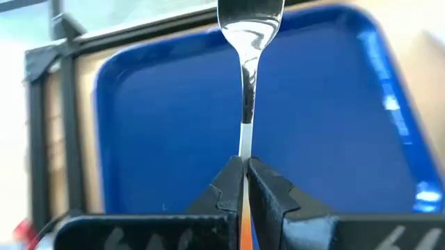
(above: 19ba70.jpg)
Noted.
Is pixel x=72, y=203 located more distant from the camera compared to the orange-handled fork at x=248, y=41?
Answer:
Yes
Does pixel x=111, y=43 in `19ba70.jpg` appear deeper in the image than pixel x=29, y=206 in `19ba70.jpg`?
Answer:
Yes
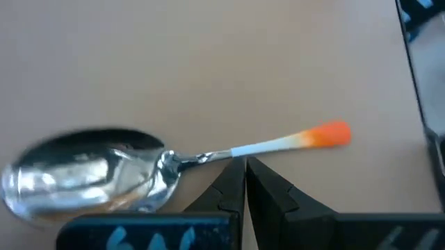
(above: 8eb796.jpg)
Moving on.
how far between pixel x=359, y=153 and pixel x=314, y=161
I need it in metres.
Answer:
Estimated: 0.046 m.
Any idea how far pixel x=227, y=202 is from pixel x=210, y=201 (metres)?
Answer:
Estimated: 0.005 m.
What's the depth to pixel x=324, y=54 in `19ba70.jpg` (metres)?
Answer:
The depth is 0.369 m.
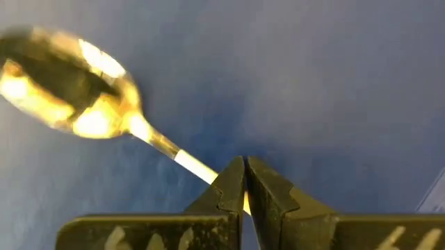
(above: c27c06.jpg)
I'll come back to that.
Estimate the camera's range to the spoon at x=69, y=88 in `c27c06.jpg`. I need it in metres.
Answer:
The spoon at x=69, y=88 in `c27c06.jpg` sits about 0.103 m away.
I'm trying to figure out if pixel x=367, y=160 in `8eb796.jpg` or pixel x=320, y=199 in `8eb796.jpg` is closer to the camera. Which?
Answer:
Going with pixel x=320, y=199 in `8eb796.jpg`.
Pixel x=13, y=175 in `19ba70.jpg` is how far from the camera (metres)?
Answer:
About 0.324 m.
